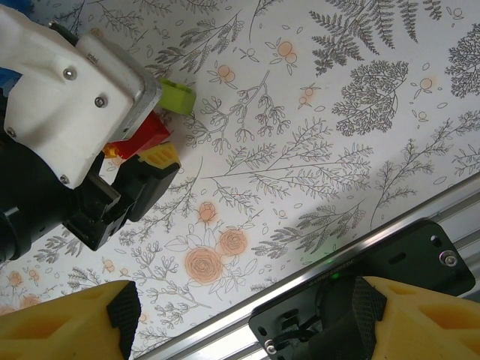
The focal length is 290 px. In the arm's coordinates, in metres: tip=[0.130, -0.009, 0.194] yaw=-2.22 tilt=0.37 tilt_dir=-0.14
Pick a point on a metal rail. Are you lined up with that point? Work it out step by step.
Metal rail: at (223, 337)
Going straight down, the gripper lands at: (279, 194)
Offset right in the picture ≈ -0.058 m
Offset up in the picture ≈ -0.153 m
Picture right, in the arm's axes = (cos(yaw), sin(yaw)) = (cos(-2.22), sin(-2.22)) = (-0.605, -0.797)
Picture up, in the arm's axes = (-sin(yaw), cos(yaw)) = (0.797, -0.605)
Move = offset right × picture right + offset up × picture up = -0.058 × (-0.605, -0.797) + (-0.153) × (0.797, -0.605) = (-0.087, 0.139) m
Target = tip + move = (0.130, -0.009) + (-0.087, 0.139) = (0.043, 0.130) m
Distance to move = √((-0.087)² + 0.139²) = 0.164 m
Lined up (within 0.02 m)? 0.164 ≥ 0.02, so no
